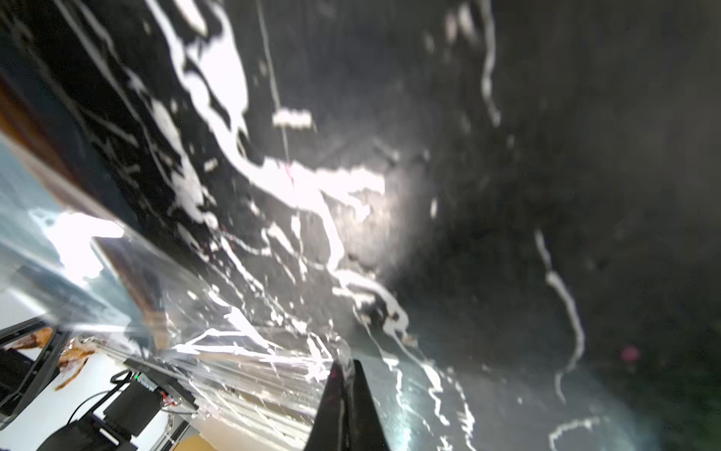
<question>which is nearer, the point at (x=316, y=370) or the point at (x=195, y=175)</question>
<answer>point at (x=195, y=175)</answer>
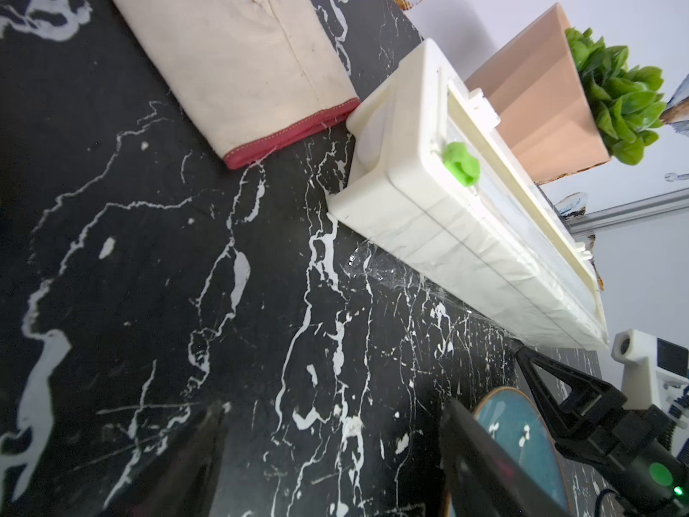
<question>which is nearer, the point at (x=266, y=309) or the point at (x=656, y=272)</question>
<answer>point at (x=266, y=309)</answer>
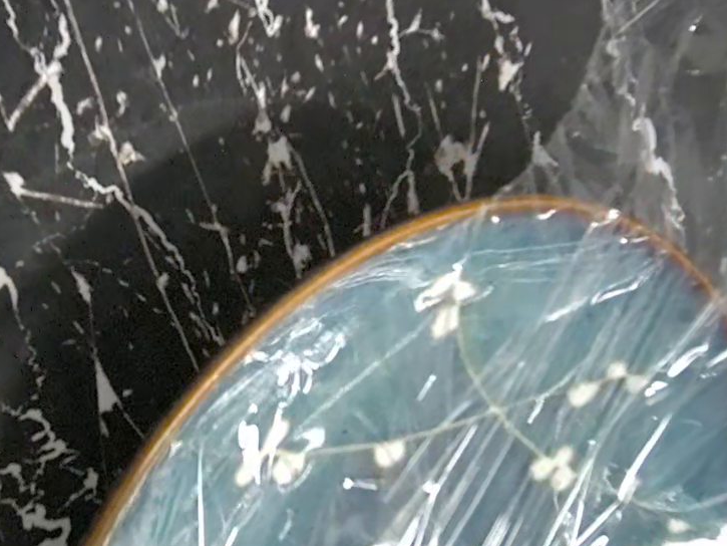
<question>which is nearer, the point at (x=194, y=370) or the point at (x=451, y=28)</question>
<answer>point at (x=194, y=370)</answer>
